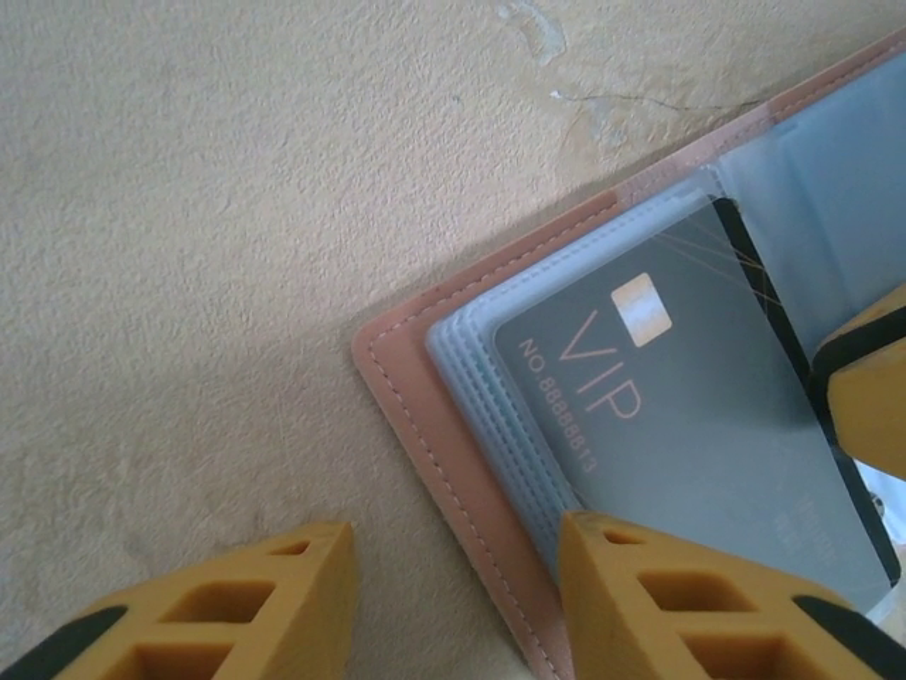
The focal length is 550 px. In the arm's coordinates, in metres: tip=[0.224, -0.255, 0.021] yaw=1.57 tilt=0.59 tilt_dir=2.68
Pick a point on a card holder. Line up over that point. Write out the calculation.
Card holder: pixel (425, 425)
Where the gripper would land: (445, 531)
Offset right in the image ≈ -0.004 m
Offset up in the image ≈ 0.019 m
Image right, in the arm's axes = (cos(yaw), sin(yaw)) = (cos(1.57), sin(1.57)) = (0.001, 1.000)
Image up, in the arm's axes = (-sin(yaw), cos(yaw)) = (-1.000, 0.001)
Move = offset right × image right + offset up × image up = -0.004 × (0.001, 1.000) + 0.019 × (-1.000, 0.001) = (-0.019, -0.004) m
New position = tip + move = (0.224, -0.255) + (-0.019, -0.004) = (0.205, -0.259) m
Length of the move = √((-0.019)² + (-0.004)²) = 0.019 m
Lined up already (within 0.02 m)? 0.019 < 0.02, so yes
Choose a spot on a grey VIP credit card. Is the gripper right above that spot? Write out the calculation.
Grey VIP credit card: pixel (680, 439)
Where the gripper would land: (445, 531)
Offset right in the image ≈ 0.042 m
Offset up in the image ≈ 0.015 m
Image right, in the arm's axes = (cos(yaw), sin(yaw)) = (cos(1.57), sin(1.57)) = (0.001, 1.000)
Image up, in the arm's axes = (-sin(yaw), cos(yaw)) = (-1.000, 0.001)
Move = offset right × image right + offset up × image up = 0.042 × (0.001, 1.000) + 0.015 × (-1.000, 0.001) = (-0.015, 0.042) m
New position = tip + move = (0.224, -0.255) + (-0.015, 0.042) = (0.209, -0.213) m
Length of the move = √((-0.015)² + 0.042²) = 0.045 m
Lined up (within 0.02 m)? 0.045 ≥ 0.02, so no
